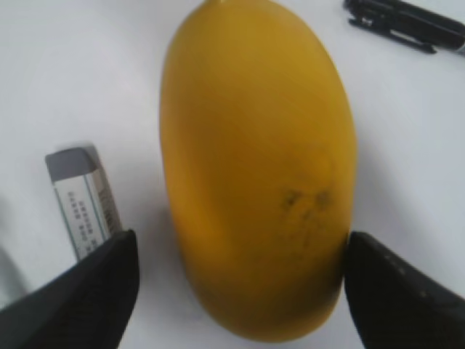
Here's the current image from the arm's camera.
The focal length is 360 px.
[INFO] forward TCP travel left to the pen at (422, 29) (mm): 49
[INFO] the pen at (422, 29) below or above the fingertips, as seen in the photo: above
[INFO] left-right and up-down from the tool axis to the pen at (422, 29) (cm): right by 7.0; up by 7.4
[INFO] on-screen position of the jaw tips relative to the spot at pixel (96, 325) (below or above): above
